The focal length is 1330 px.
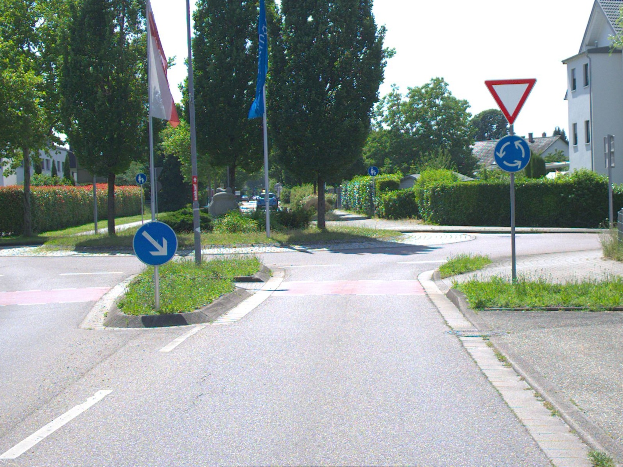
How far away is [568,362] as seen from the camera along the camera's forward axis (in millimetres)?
12814

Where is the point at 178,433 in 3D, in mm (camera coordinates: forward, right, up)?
(9035, -898, -1343)

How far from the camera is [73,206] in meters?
75.8

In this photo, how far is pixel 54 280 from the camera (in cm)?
2948

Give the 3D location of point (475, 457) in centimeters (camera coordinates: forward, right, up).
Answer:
(818, 101, -137)

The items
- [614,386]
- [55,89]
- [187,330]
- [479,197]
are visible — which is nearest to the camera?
[614,386]

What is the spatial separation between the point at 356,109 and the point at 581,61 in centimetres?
3025

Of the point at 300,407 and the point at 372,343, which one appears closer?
the point at 300,407

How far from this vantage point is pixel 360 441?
8.74 meters

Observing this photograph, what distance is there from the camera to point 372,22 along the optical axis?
43.2 meters

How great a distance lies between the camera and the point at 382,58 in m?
42.4

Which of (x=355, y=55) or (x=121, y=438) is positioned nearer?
(x=121, y=438)

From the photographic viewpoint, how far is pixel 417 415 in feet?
32.0

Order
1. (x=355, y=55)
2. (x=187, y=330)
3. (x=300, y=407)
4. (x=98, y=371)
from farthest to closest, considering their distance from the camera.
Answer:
(x=355, y=55) > (x=187, y=330) > (x=98, y=371) > (x=300, y=407)

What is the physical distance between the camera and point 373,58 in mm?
42161

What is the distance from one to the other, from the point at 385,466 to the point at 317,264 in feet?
78.8

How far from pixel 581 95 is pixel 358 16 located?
1204 inches

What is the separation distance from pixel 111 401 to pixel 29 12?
161 ft

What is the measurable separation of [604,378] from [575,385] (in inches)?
16.2

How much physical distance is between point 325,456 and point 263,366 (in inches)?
174

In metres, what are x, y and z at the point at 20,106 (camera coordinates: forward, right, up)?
(55.72, -12.14, 5.25)

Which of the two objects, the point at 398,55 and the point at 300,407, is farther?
the point at 398,55

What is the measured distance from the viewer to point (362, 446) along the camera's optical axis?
8.51m
